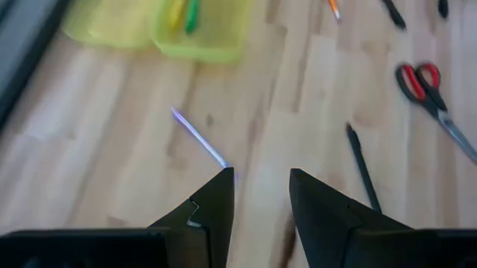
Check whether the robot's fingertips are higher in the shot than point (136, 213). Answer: yes
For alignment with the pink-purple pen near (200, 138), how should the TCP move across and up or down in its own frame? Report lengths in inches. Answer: left 2.7 in; down 2.6 in
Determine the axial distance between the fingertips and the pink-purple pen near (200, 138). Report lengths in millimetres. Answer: about 231 mm
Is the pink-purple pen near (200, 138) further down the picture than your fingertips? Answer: no
